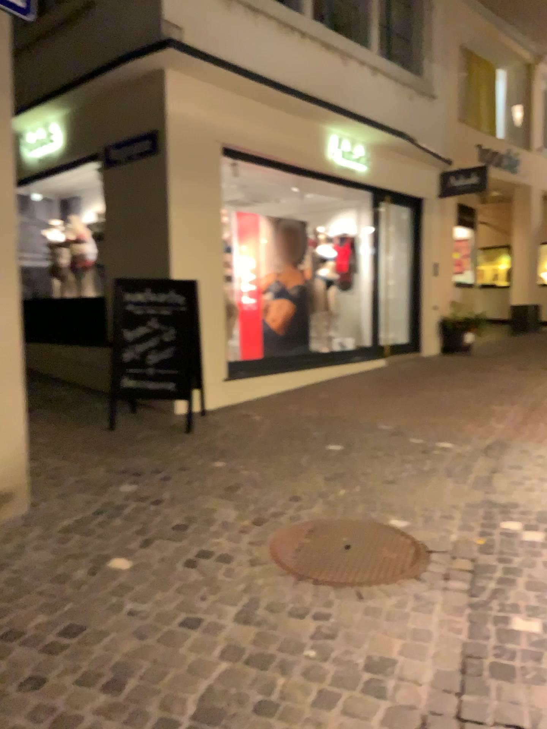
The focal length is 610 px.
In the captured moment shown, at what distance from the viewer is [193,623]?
88.9 inches

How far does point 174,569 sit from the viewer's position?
267 centimetres

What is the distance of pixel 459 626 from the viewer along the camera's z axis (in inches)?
87.5

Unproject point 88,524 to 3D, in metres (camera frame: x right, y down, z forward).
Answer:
(-0.94, 0.86, 3.14)

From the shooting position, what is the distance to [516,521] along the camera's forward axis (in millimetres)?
3115

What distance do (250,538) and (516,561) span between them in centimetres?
121

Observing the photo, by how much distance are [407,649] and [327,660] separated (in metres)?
0.28

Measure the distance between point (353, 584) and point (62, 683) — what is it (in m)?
1.18

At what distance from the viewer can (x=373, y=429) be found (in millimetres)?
4891

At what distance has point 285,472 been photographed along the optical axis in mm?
3928

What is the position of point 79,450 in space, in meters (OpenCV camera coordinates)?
(-1.36, 0.66, 4.34)

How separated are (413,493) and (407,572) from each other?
3.23 feet

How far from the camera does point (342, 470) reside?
3.99 metres

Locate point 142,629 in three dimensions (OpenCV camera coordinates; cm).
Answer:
(-47, 99, 222)

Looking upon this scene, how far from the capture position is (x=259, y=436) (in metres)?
4.73

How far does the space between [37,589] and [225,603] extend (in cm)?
79

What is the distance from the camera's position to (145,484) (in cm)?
370
